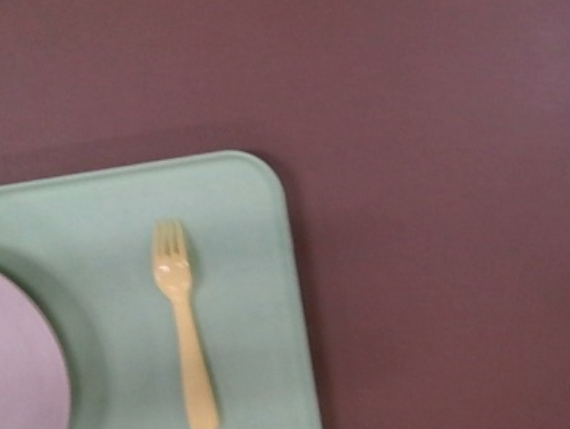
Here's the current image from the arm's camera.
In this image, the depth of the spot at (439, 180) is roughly 15.6 inches.
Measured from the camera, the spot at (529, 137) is 15.1 inches away.
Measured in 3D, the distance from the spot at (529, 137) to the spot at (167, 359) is 11.4 inches.
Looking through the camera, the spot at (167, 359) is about 17.4 inches away.
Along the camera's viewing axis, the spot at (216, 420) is 17.2 inches out.
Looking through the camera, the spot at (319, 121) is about 16.0 inches away.
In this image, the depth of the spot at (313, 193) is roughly 16.2 inches.
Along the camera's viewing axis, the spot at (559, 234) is 15.2 inches out.
